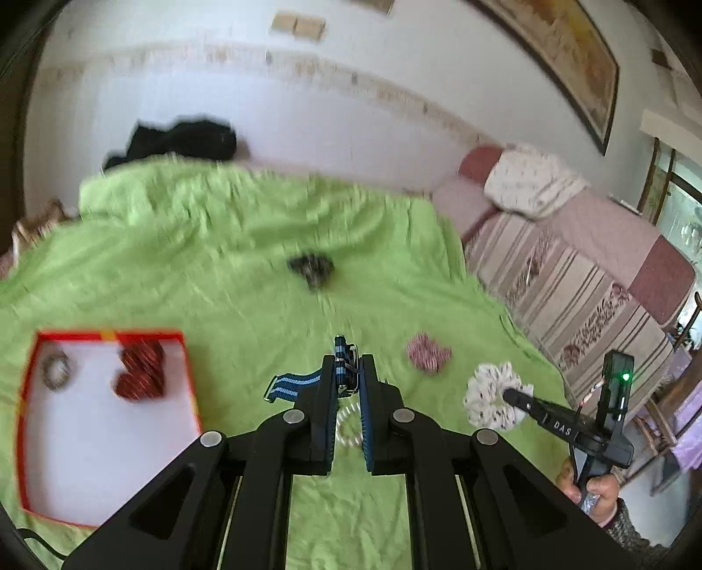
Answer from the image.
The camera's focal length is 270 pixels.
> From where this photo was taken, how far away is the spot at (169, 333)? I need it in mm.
321 mm
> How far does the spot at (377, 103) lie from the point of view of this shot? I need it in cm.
77.9 cm
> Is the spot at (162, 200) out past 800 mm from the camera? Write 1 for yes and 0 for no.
0
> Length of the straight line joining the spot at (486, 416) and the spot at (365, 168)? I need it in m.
0.907 m
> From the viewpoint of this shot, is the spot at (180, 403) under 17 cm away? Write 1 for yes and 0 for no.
0
